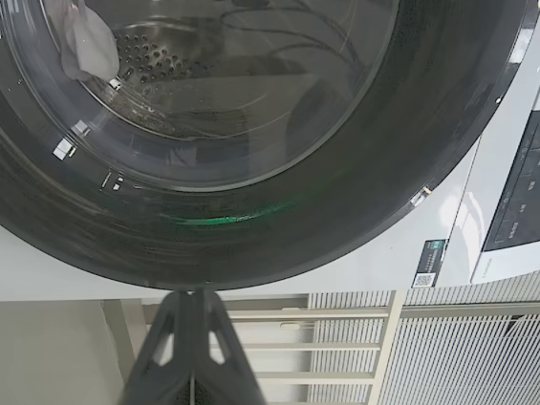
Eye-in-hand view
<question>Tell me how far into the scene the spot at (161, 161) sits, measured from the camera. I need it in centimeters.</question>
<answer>45.5 cm</answer>
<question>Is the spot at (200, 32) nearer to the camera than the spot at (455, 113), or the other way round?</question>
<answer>the spot at (455, 113)</answer>
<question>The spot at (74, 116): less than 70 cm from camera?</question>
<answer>yep</answer>
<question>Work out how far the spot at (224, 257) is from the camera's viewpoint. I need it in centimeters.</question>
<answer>45.1 cm</answer>
